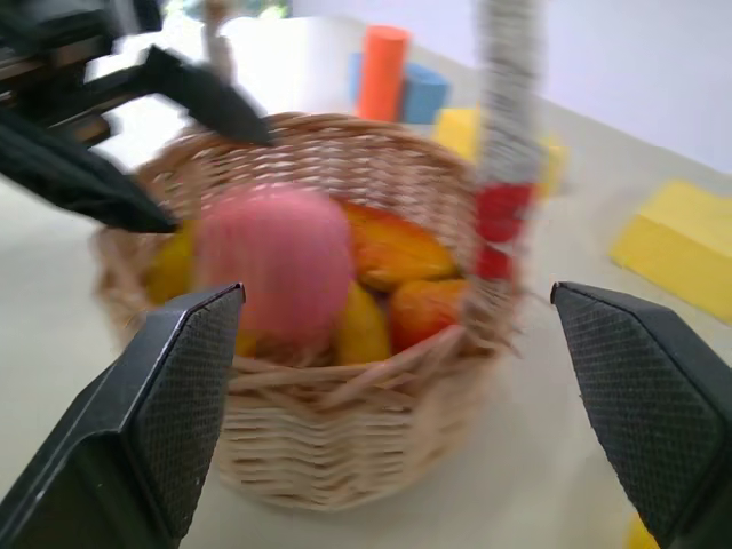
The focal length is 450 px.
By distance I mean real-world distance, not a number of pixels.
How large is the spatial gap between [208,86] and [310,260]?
93mm

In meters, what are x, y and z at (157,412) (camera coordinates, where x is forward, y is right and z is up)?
(0.062, -0.028, -0.019)

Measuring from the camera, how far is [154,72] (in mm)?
192

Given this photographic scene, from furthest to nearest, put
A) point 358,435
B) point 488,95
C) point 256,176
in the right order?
point 256,176 > point 358,435 > point 488,95

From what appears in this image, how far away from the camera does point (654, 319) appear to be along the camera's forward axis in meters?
0.073

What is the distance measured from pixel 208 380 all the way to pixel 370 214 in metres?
0.213

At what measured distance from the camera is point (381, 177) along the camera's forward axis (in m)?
0.282

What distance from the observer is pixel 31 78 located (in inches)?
6.15

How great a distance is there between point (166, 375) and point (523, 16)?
0.351 ft

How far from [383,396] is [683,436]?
83mm

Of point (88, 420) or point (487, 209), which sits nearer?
point (88, 420)

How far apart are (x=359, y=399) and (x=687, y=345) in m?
0.086

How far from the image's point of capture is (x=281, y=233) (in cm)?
17.0

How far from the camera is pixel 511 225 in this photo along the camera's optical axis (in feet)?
0.401

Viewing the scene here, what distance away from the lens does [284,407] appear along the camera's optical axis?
5.14 inches

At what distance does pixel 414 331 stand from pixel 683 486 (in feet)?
0.558

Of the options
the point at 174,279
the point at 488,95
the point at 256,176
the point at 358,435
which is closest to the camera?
the point at 488,95

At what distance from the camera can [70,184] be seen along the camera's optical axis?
0.443 ft

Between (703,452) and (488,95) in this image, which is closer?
(703,452)

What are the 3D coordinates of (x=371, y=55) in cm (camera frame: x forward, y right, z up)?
(47.0, 1.1, 22.7)

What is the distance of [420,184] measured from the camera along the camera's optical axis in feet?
0.875

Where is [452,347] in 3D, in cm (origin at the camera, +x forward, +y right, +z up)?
(14.4, 2.9, -2.4)

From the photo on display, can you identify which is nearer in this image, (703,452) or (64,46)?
(703,452)
